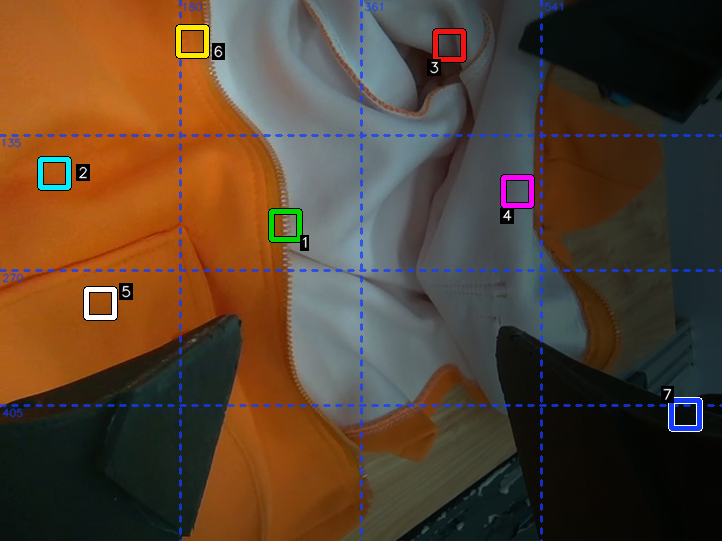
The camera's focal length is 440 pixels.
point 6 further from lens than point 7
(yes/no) Yes.
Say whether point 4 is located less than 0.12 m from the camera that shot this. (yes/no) No.
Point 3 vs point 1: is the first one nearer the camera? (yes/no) No.
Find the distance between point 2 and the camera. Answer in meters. I'd say 0.162 m.
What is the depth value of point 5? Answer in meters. About 0.181 m.
